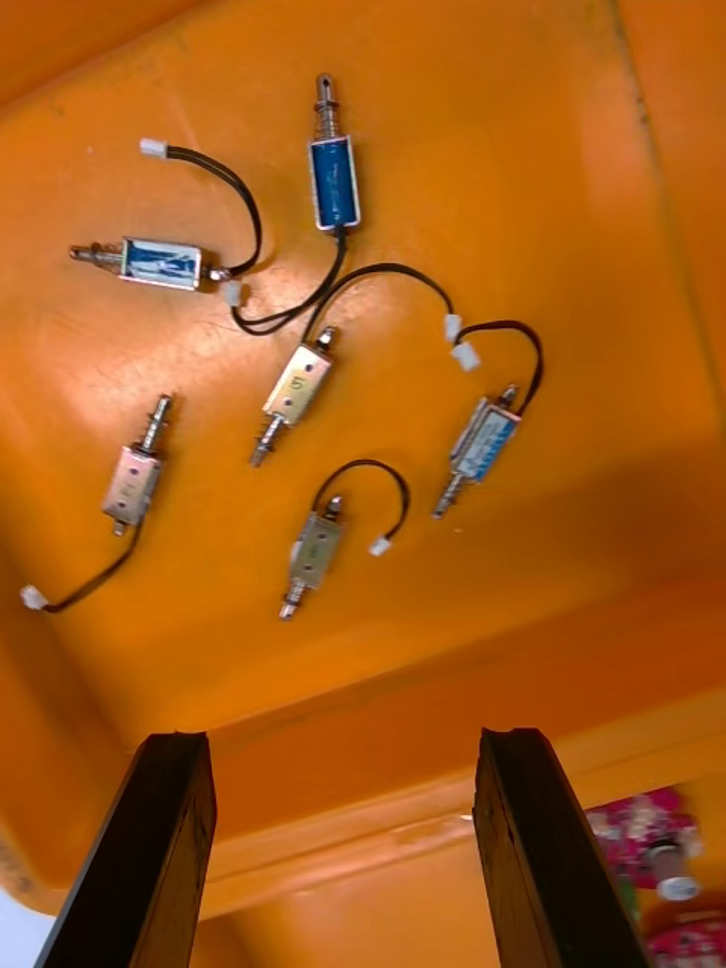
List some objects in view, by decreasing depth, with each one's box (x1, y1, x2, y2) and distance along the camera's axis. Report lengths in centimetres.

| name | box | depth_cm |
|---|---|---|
| orange plastic bin | [0, 0, 726, 968] | 26.5 |
| small metal solenoid | [280, 495, 343, 620] | 24.0 |
| small metal solenoid | [101, 395, 172, 535] | 23.4 |
| small metal solenoid | [433, 384, 520, 519] | 22.1 |
| small metal solenoid | [251, 327, 337, 467] | 22.1 |
| small metal solenoid | [70, 237, 230, 292] | 21.6 |
| small metal solenoid | [309, 74, 360, 231] | 20.6 |

